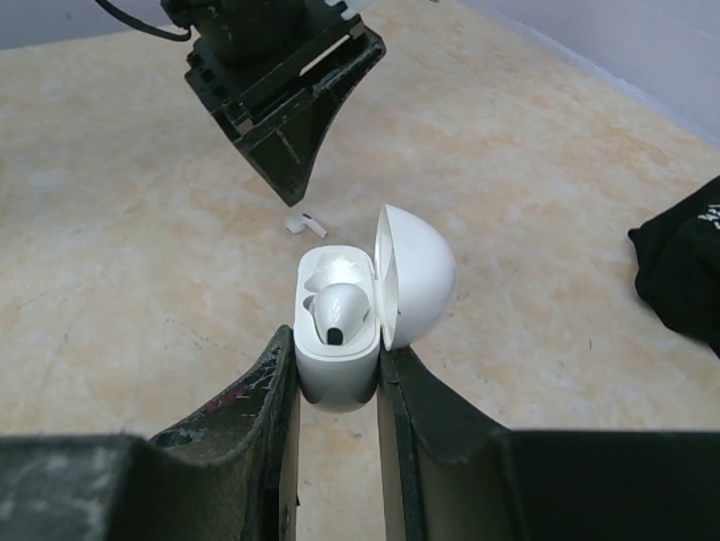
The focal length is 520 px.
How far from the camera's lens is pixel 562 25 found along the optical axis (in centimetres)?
67.8

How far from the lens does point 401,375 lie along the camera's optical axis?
0.346ft

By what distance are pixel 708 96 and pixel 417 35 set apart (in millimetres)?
345

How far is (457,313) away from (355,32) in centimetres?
19.0

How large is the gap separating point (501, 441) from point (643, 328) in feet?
1.242

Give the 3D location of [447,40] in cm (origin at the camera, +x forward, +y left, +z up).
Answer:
(67.0, -11.3, 29.8)

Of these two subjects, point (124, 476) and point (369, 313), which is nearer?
point (124, 476)

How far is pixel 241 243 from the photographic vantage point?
1.256 ft

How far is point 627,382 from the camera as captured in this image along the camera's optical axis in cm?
33.3

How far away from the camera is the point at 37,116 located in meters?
0.466

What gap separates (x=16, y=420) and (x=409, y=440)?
11.11 inches

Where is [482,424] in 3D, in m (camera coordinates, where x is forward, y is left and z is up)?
(0.081, -0.019, -0.024)

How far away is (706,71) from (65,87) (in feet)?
2.177

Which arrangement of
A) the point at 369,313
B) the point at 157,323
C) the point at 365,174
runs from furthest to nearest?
the point at 365,174, the point at 157,323, the point at 369,313

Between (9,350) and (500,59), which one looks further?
(500,59)

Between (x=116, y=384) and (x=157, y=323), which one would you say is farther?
(x=157, y=323)

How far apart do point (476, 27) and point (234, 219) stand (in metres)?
0.501

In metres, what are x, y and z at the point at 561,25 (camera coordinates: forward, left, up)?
(0.679, -0.266, 0.323)

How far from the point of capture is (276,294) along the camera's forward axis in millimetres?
354

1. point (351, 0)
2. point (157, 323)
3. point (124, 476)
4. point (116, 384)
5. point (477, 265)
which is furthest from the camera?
point (477, 265)

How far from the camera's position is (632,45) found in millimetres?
611

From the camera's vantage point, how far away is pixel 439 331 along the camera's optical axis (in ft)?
1.136

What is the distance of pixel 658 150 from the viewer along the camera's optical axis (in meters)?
0.535
